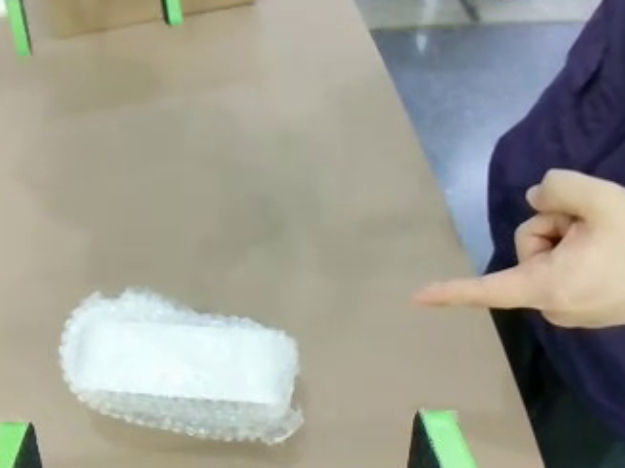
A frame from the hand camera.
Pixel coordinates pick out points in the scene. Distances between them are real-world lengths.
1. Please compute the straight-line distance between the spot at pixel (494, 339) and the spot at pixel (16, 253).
It's about 0.407 m.
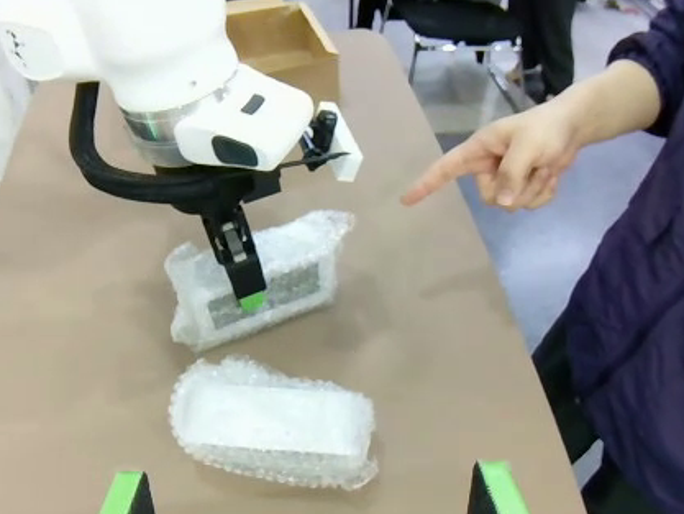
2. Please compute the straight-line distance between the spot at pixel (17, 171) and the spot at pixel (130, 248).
It's about 0.263 m.
